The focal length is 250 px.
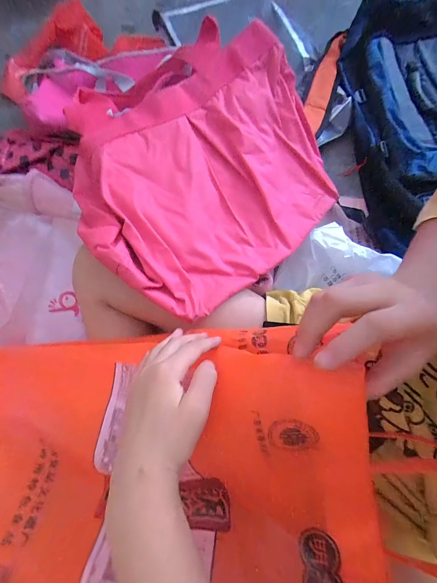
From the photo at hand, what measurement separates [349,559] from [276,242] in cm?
33.4

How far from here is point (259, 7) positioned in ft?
1.933

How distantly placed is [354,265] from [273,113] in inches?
10.67

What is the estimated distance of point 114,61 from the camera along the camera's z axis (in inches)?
21.26

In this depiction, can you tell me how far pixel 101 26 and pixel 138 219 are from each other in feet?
2.824

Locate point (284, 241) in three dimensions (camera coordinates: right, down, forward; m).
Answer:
(0.098, -0.073, 0.373)

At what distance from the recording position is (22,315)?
15.05 inches

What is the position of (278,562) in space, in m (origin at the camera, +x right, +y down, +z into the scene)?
(0.051, 0.230, 0.215)

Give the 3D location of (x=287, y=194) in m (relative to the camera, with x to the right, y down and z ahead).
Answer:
(0.109, -0.154, 0.402)

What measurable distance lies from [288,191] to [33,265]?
42.1 cm

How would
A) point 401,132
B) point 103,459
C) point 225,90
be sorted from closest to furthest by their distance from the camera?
point 103,459
point 225,90
point 401,132

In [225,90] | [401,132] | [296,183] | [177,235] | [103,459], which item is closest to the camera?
[103,459]

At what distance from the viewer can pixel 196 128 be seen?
353 millimetres

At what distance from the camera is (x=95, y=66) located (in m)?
0.494

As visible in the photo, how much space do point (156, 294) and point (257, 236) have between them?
0.171 meters

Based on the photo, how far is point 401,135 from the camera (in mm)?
491

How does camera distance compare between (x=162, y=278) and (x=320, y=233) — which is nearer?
(x=162, y=278)

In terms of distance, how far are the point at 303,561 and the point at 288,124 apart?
0.535 metres

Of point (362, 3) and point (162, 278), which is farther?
point (362, 3)

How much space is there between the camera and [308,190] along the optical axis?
16.60 inches

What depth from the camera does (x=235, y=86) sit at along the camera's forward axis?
36.3cm

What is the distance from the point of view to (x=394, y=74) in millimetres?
482

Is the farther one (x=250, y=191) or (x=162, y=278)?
(x=250, y=191)
